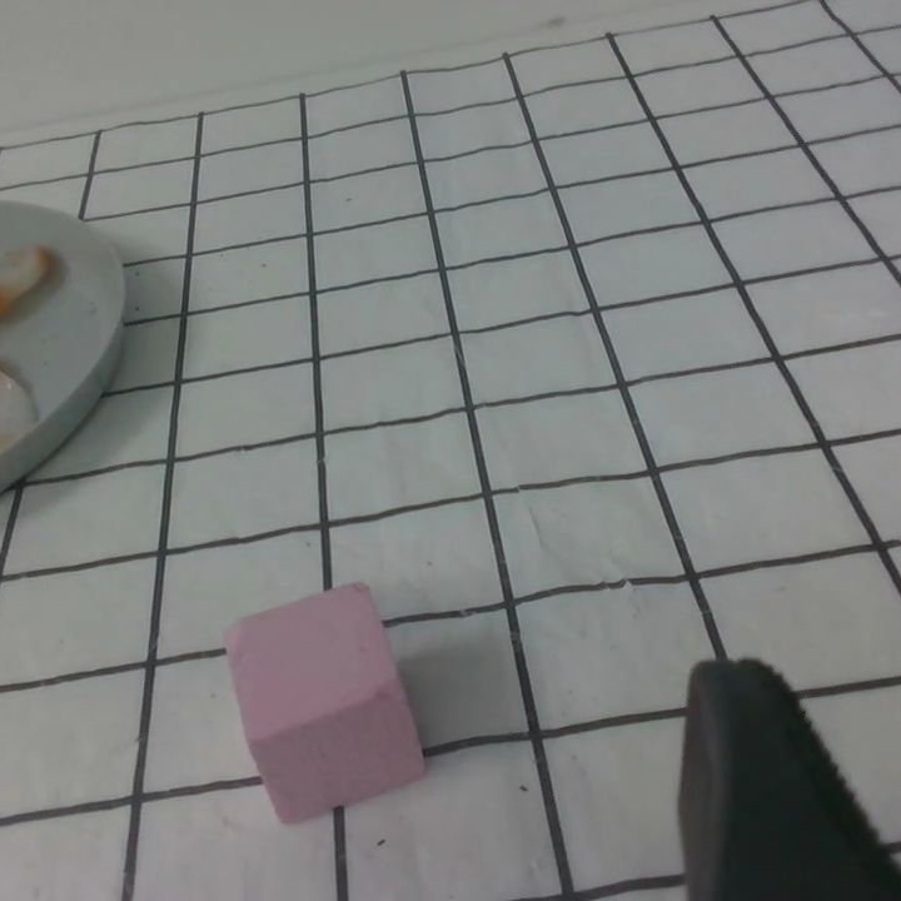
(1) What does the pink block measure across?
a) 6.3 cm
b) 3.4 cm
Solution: b
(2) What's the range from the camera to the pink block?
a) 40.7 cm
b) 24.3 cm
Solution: b
